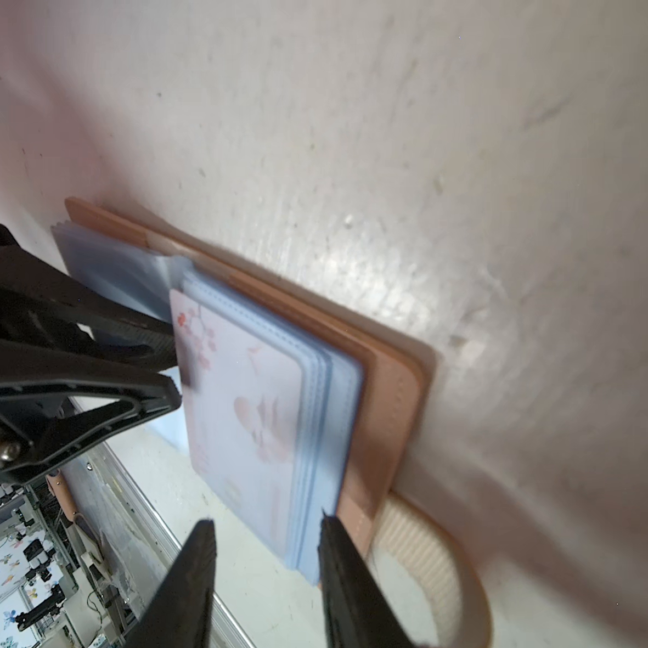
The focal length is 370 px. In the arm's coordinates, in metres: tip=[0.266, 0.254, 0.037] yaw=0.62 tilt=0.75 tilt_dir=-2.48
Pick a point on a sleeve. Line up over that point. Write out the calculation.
Sleeve: at (332, 399)
Spot straight below the gripper: (330, 478)
Gap right in the picture ~ -0.001 m
Gap up in the picture ~ 0.028 m
Picture right, in the arm's axes = (cos(yaw), sin(yaw)) = (cos(0.62), sin(0.62)) = (0.814, 0.581)
Picture up, in the arm's axes = (-sin(yaw), cos(yaw)) = (-0.581, 0.814)
Move = gap right * picture right + gap up * picture up = -0.001 * (0.814, 0.581) + 0.028 * (-0.581, 0.814) = (-0.017, 0.022) m
Target = tip + move = (0.266, 0.254) + (-0.017, 0.022) = (0.249, 0.276) m
Length of the move = sqrt((-0.017)**2 + 0.022**2) = 0.028 m
Lined up before the move (within 0.02 m)? 0.028 >= 0.02, so no
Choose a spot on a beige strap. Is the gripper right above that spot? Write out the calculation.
Beige strap: at (435, 569)
Spot straight below the gripper: (330, 478)
Gap right in the picture ~ 0.033 m
Gap up in the picture ~ -0.011 m
Picture right, in the arm's axes = (cos(yaw), sin(yaw)) = (cos(0.62), sin(0.62)) = (0.814, 0.581)
Picture up, in the arm's axes = (-sin(yaw), cos(yaw)) = (-0.581, 0.814)
Move = gap right * picture right + gap up * picture up = 0.033 * (0.814, 0.581) + (-0.011) * (-0.581, 0.814) = (0.033, 0.010) m
Target = tip + move = (0.266, 0.254) + (0.033, 0.010) = (0.299, 0.264) m
Length of the move = sqrt(0.033**2 + 0.010**2) = 0.034 m
Lined up (within 0.02 m)? 0.034 >= 0.02, so no
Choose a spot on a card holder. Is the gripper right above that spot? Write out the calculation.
Card holder: at (388, 388)
Spot straight below the gripper: (330, 478)
Gap right in the picture ~ 0.013 m
Gap up in the picture ~ 0.037 m
Picture right, in the arm's axes = (cos(yaw), sin(yaw)) = (cos(0.62), sin(0.62)) = (0.814, 0.581)
Picture up, in the arm's axes = (-sin(yaw), cos(yaw)) = (-0.581, 0.814)
Move = gap right * picture right + gap up * picture up = 0.013 * (0.814, 0.581) + 0.037 * (-0.581, 0.814) = (-0.011, 0.038) m
Target = tip + move = (0.266, 0.254) + (-0.011, 0.038) = (0.255, 0.292) m
Length of the move = sqrt((-0.011)**2 + 0.038**2) = 0.040 m
Lined up (within 0.02 m)? 0.040 >= 0.02, so no
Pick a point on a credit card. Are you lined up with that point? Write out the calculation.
Credit card: at (247, 399)
Spot straight below the gripper: (330, 478)
Gap right in the picture ~ -0.034 m
Gap up in the picture ~ 0.011 m
Picture right, in the arm's axes = (cos(yaw), sin(yaw)) = (cos(0.62), sin(0.62)) = (0.814, 0.581)
Picture up, in the arm's axes = (-sin(yaw), cos(yaw)) = (-0.581, 0.814)
Move = gap right * picture right + gap up * picture up = -0.034 * (0.814, 0.581) + 0.011 * (-0.581, 0.814) = (-0.034, -0.011) m
Target = tip + move = (0.266, 0.254) + (-0.034, -0.011) = (0.232, 0.243) m
Length of the move = sqrt((-0.034)**2 + (-0.011)**2) = 0.036 m
Lined up (within 0.02 m)? 0.036 >= 0.02, so no
